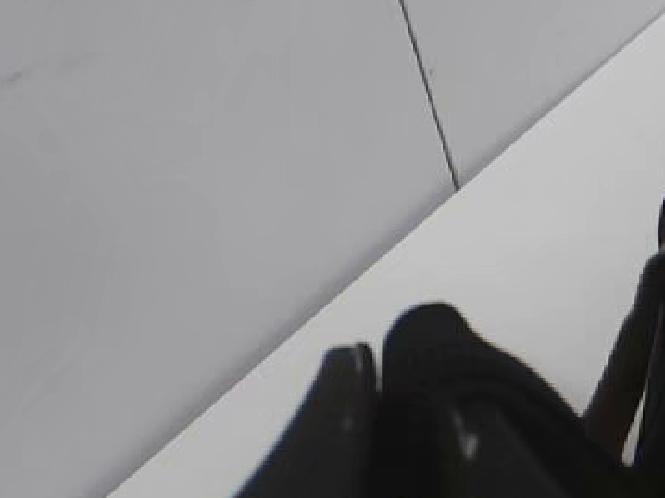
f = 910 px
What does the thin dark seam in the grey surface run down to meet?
The seam runs down to the edge of the white surface next to the grey one.
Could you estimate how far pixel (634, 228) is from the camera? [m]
0.519 m
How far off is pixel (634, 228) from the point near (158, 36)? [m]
0.286 m
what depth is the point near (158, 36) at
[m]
0.453 m
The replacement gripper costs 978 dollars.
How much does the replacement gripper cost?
The replacement gripper costs 978 dollars.
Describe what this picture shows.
A blurry dark gripper is seen close up in front of a plain white surface, which meets a grey surface with a thin dark seam along a diagonal edge.
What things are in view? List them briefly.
Dark gripper parts, a white surface, a grey surface with a seam
